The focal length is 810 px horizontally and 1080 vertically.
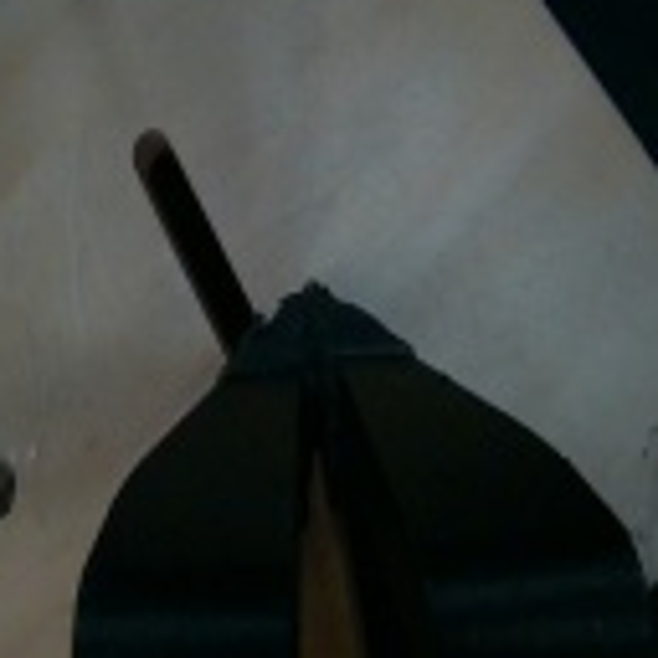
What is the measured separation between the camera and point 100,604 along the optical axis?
73mm

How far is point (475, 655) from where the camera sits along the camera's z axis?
7.4 cm

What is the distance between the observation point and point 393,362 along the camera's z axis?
4.52 inches

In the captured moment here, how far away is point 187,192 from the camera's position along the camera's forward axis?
16.3cm

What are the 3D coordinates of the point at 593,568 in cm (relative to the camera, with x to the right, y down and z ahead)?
(2.4, 1.6, 7.6)

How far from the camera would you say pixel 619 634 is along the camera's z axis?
0.074m

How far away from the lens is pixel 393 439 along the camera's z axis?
96 mm

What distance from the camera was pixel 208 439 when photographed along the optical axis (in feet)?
0.319

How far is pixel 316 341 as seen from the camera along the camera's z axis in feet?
0.416

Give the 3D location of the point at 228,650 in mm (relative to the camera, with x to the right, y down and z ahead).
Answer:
(-9, 21, 72)

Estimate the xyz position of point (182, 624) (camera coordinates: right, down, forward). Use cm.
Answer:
(-1.3, 2.0, 7.2)

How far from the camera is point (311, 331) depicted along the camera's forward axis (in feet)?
0.423
